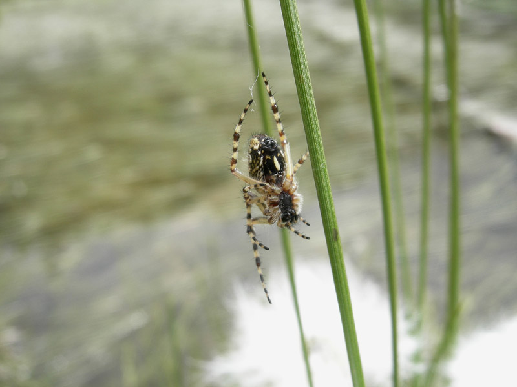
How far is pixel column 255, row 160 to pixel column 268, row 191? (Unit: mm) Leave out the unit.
4
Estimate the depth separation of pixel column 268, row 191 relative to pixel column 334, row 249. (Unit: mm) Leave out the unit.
23
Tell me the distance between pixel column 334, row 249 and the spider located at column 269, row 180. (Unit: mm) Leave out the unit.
23
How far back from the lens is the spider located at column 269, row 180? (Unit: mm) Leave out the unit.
75
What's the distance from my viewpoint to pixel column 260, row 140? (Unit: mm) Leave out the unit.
73
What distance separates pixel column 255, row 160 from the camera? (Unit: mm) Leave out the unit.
74
